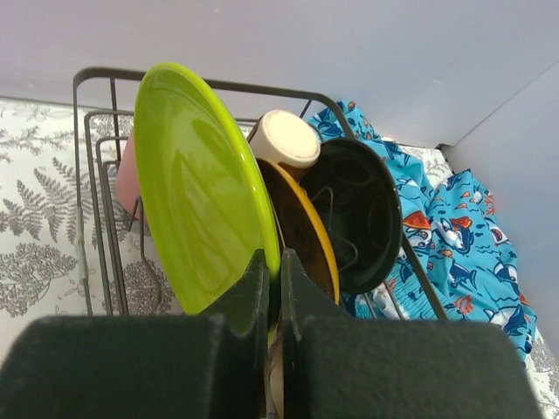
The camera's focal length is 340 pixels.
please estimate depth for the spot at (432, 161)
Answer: around 62.7 centimetres
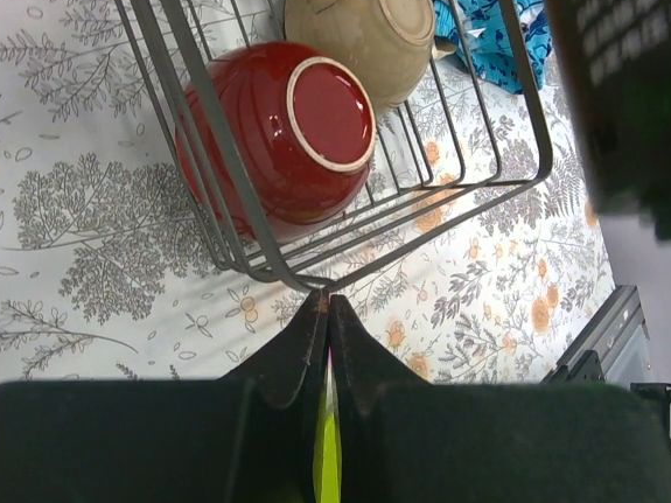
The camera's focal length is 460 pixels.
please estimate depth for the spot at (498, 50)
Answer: around 46.7 centimetres
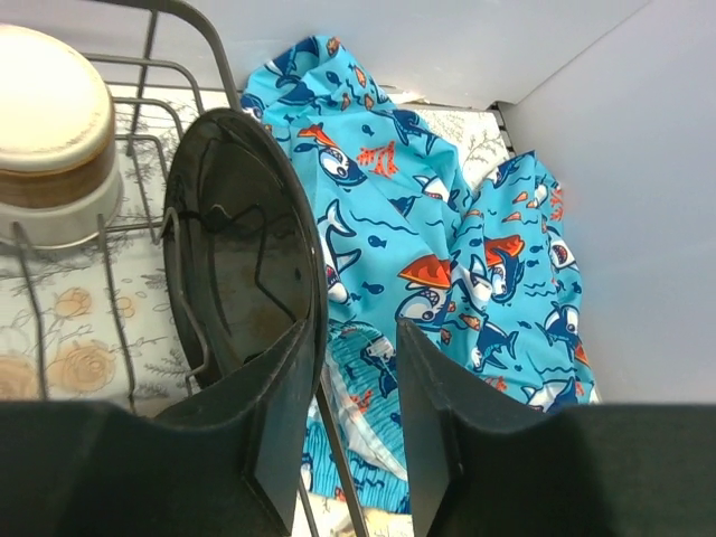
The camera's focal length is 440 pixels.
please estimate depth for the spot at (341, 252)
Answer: around 30.2 centimetres
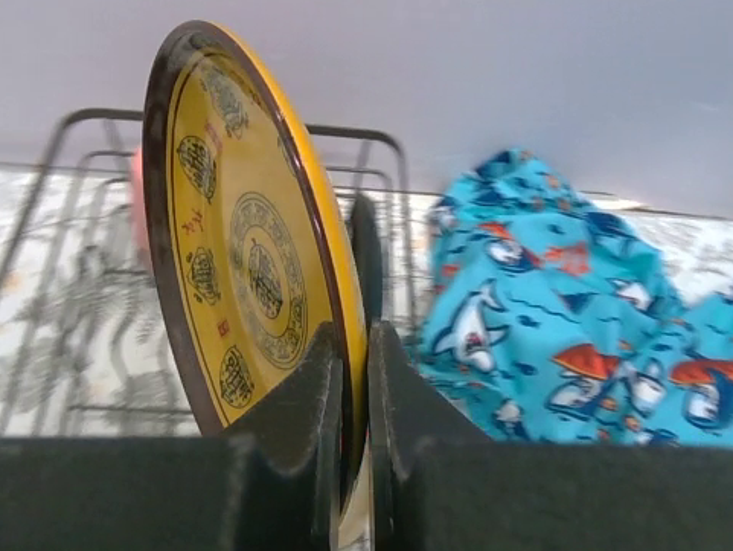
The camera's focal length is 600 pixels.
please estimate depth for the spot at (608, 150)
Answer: around 55.6 centimetres
